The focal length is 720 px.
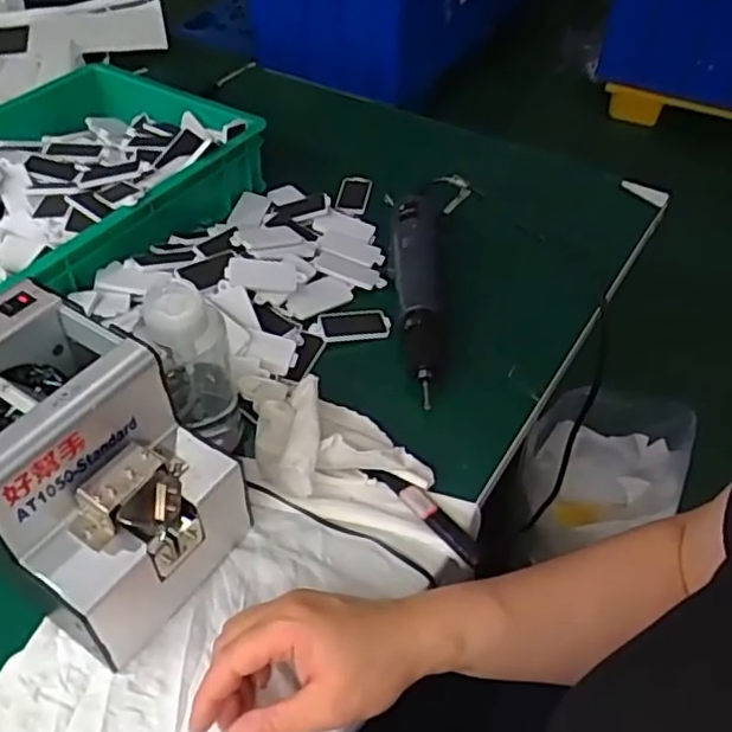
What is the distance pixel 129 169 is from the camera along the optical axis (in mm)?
679

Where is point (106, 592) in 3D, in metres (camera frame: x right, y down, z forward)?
(-0.141, 0.123, 0.390)

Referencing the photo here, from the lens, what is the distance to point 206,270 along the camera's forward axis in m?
0.626

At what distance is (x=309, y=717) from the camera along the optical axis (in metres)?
0.378

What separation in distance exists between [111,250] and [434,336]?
0.297 meters

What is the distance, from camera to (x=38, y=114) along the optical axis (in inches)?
29.56

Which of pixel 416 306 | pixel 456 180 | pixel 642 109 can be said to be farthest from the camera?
pixel 642 109

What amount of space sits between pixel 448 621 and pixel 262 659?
0.107 metres

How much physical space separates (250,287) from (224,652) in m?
0.329

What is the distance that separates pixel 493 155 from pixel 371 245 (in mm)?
250

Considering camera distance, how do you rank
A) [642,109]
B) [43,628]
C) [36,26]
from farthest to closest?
[642,109], [36,26], [43,628]

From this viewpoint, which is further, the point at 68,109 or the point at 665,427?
the point at 665,427

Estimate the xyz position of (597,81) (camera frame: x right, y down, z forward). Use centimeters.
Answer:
(76.0, -93.5, 235.3)

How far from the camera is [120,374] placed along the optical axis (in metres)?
0.410

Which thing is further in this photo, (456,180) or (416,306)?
(456,180)

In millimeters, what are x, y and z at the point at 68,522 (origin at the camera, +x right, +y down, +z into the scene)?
(-171, 90, 411)

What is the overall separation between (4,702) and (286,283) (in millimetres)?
378

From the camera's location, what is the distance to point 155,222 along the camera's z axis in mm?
663

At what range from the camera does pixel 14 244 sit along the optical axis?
0.609m

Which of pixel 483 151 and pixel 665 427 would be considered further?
pixel 665 427

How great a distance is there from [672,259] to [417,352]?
4.781 ft

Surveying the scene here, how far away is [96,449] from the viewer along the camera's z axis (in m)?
0.413

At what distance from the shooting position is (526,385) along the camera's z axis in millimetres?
595
